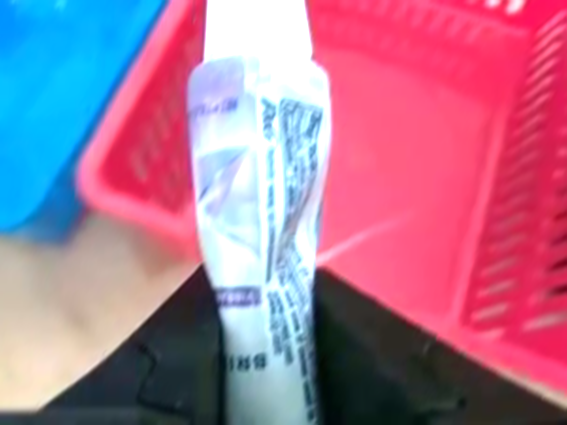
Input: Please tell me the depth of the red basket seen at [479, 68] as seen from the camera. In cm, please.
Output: 22 centimeters
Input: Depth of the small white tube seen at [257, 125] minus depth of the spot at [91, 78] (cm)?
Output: -12 centimeters
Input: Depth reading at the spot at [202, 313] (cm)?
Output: 8 centimeters
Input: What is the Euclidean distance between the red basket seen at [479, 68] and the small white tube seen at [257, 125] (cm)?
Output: 16 centimeters
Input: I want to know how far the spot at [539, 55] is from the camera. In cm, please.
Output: 22 centimeters
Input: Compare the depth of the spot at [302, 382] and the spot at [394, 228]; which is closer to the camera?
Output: The spot at [302, 382]
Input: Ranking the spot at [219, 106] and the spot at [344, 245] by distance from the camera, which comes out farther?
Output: The spot at [344, 245]
